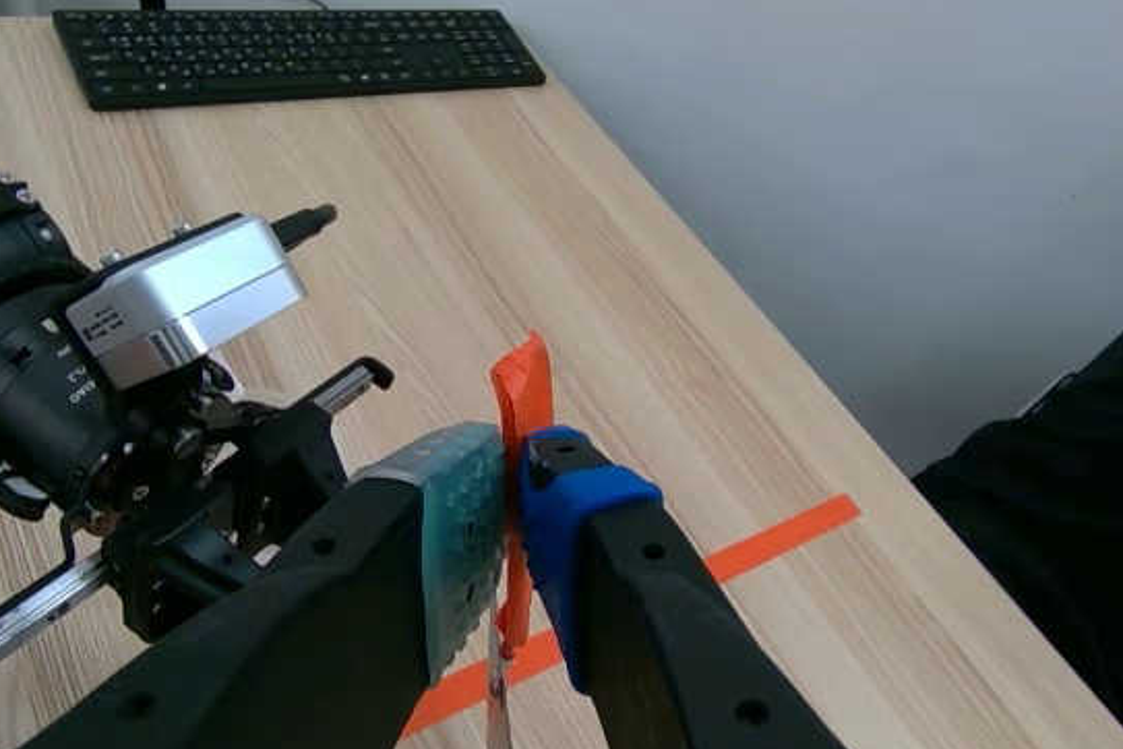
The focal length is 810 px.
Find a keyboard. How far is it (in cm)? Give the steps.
Location: (290, 50)
Opposite edges: (69, 60), (534, 60)
Size in pixels = 534 - 69 = 465 px
True size ≈ 40.8 cm
Depth = focal length · true size / size in pixels = 810 · 40.8 / 465 = 71.1 cm
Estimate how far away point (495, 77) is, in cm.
78.3
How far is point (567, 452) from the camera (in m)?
0.12
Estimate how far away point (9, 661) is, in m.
0.37
